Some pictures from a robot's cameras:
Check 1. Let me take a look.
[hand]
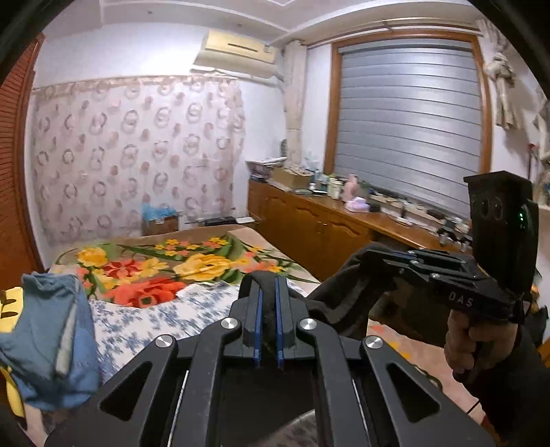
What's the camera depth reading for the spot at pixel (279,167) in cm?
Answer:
198 centimetres
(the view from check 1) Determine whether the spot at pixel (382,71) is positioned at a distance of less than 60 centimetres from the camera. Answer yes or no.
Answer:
no
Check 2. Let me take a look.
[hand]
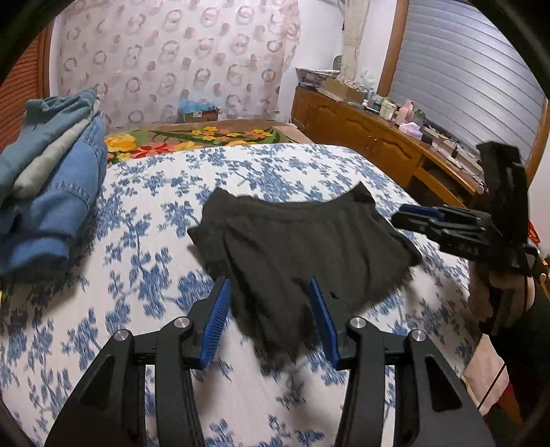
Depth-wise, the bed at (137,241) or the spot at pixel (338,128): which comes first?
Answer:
the bed at (137,241)
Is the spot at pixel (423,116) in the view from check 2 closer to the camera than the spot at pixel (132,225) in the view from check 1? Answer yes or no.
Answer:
yes
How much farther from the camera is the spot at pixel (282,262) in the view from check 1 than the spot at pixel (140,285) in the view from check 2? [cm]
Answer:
106 centimetres
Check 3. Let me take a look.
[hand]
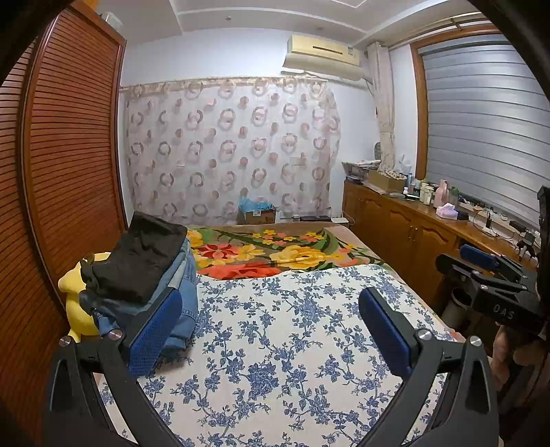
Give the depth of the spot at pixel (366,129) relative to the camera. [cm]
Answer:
206 centimetres
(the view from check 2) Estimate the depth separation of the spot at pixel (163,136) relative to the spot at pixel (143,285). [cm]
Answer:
85 centimetres
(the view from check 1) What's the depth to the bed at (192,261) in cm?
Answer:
111 centimetres
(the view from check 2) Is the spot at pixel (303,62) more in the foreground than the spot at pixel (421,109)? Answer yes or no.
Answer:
no
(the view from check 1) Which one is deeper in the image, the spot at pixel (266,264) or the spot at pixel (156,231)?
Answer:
the spot at pixel (156,231)
